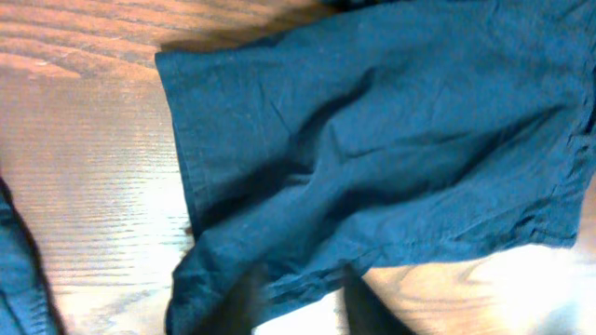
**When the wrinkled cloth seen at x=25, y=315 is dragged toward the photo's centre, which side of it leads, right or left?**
right

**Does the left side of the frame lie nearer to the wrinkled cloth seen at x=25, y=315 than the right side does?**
yes

